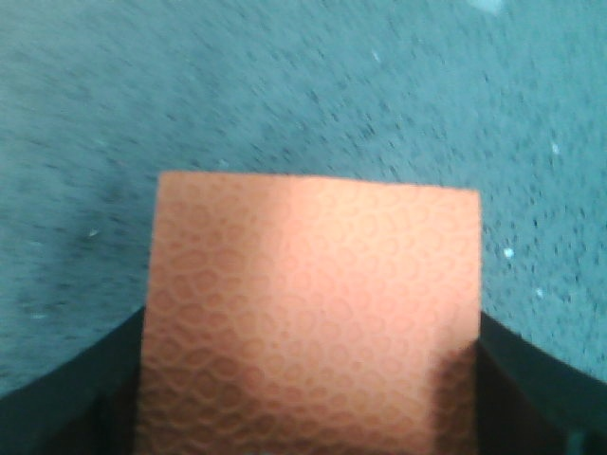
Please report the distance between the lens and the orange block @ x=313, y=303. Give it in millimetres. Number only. 84
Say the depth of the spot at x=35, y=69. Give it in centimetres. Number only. 20.3
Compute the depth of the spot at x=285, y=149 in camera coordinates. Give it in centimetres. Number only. 20.6
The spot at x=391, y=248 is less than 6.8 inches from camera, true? Yes.
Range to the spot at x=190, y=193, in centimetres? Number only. 8.6
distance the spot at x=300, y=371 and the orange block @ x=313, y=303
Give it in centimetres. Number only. 1.2
